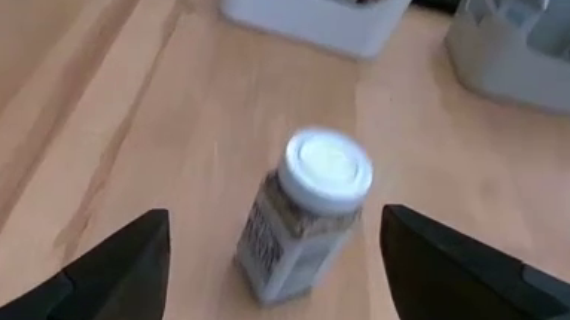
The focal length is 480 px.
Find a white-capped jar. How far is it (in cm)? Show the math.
Location: (304, 218)
Edge pixels: (260, 190), (341, 243)
Apparent size = sqrt((341 - 260)^2 + (243 - 190)^2) = 97 px
Actual size: about 5.0 cm
Depth = focal length * actual size / apparent size = 480 * 5.0 / 97 = 24.7 cm
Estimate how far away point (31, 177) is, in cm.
32.4
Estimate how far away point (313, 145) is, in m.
0.240
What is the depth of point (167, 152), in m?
0.365
